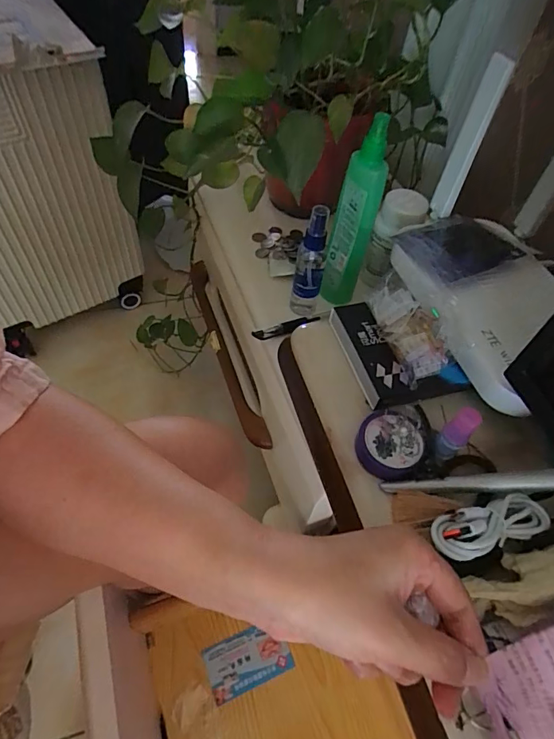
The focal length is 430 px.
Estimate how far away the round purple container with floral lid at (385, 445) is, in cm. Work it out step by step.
Edges: (387, 410), (387, 482)
Physical size ≈ 5.6 cm
Apparent size = 482 − 410 = 72 px
Distance from the camera = focal length × physical size ÷ apparent size = 430 × 5.6 ÷ 72 = 33.4 cm
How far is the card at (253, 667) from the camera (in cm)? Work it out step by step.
Edges: (208, 682), (286, 643)
Physical size ≈ 9.7 cm
Apparent size = √((286 − 208)² + (682 − 643)²) = 87 px
Distance from the camera = focal length × physical size ÷ apparent size = 430 × 9.7 ÷ 87 = 47.9 cm
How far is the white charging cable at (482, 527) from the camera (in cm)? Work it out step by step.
Edges: (434, 546), (543, 507)
Physical size ≈ 7.3 cm
Apparent size = √((543 − 434)² + (546 − 507)²) = 116 px
Distance from the camera = focal length × physical size ÷ apparent size = 430 × 7.3 ÷ 116 = 27.1 cm
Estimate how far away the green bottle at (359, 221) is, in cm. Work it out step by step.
Edges: (384, 112), (331, 304)
Physical size ≈ 21.5 cm
Apparent size = √((384 − 331)² + (304 − 112)²) = 199 px
Distance from the camera = focal length × physical size ÷ apparent size = 430 × 21.5 ÷ 199 = 46.5 cm
